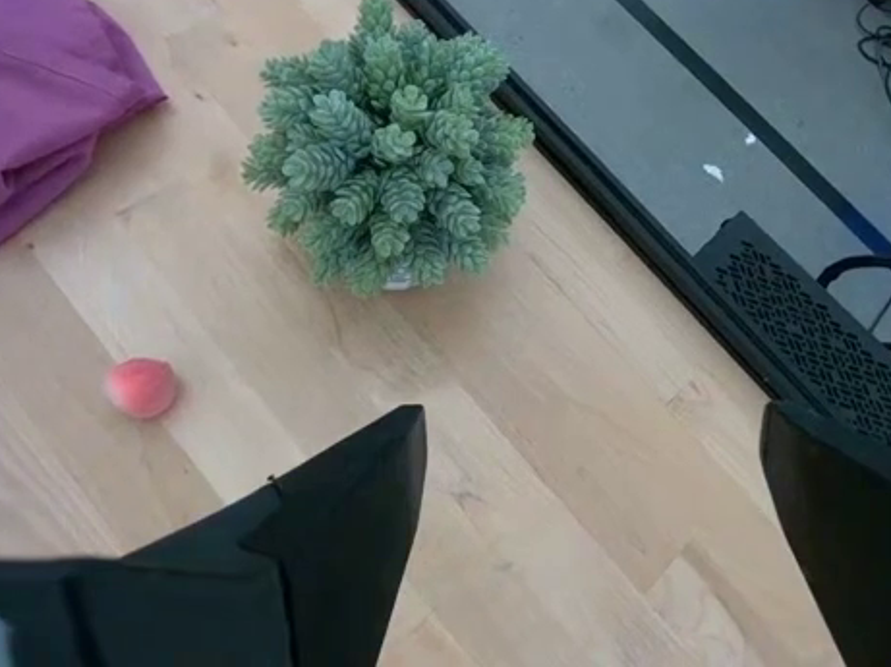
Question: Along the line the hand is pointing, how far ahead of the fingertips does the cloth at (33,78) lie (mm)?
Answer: About 302 mm.

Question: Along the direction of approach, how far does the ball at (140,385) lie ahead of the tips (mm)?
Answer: About 205 mm.

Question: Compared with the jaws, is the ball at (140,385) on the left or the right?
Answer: Left.

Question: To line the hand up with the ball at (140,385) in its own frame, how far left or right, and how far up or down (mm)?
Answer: 222 mm left, then 92 mm down.

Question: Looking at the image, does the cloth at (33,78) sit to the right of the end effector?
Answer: No.

